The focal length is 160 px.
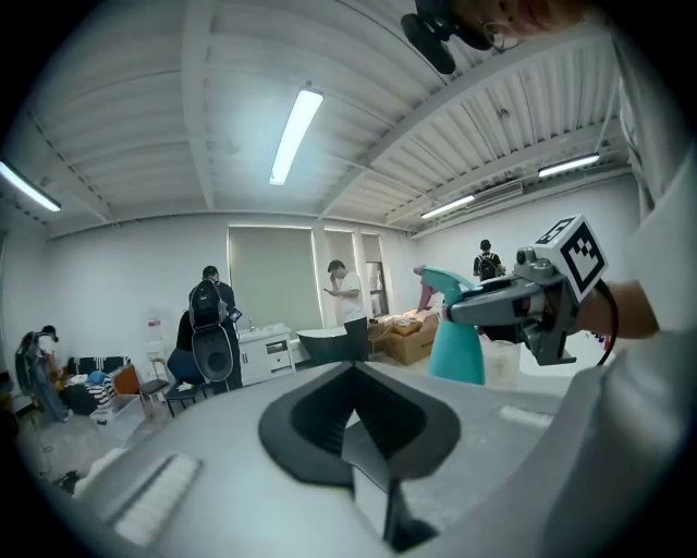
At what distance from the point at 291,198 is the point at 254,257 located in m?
1.184

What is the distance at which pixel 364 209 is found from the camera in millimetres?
3344

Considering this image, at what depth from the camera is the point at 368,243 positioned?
3935mm

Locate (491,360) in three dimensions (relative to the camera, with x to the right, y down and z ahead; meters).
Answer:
(1.869, 1.061, 1.654)

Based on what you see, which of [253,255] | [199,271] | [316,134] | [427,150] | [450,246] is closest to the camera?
[316,134]

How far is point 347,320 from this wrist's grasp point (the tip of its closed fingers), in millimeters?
2093

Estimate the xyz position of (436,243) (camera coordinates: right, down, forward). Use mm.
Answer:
(2436, -1056, 4328)

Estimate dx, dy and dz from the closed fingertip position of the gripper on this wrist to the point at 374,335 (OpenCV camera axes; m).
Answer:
(0.366, 0.830, 2.448)

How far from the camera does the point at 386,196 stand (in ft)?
9.515

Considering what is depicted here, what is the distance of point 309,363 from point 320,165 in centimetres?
303.9

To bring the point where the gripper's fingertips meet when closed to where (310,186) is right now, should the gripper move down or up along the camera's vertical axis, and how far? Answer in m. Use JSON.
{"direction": "up", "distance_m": 1.516}

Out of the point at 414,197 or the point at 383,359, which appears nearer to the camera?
the point at 383,359

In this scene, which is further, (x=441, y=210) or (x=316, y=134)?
(x=441, y=210)

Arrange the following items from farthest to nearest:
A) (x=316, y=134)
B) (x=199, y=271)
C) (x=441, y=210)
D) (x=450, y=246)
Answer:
(x=450, y=246) > (x=441, y=210) > (x=199, y=271) > (x=316, y=134)

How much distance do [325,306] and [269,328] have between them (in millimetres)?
1090

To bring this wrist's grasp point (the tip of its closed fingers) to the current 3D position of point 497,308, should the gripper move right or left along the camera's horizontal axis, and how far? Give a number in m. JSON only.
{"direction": "right", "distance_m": 0.122}

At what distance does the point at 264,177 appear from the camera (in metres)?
1.853

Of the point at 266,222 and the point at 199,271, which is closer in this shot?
the point at 199,271

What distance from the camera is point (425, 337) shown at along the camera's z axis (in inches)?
88.72

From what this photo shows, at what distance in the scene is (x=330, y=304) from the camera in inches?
121.25

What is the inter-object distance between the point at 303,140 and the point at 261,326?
2.663 meters

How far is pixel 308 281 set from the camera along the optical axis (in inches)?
119.58

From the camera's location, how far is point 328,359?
2262mm

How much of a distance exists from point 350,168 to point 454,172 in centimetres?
170.5

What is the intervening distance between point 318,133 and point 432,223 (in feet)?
12.965

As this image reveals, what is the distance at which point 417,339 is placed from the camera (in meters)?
2.201

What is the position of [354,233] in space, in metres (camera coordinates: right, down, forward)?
(0.082, -1.059, 3.630)
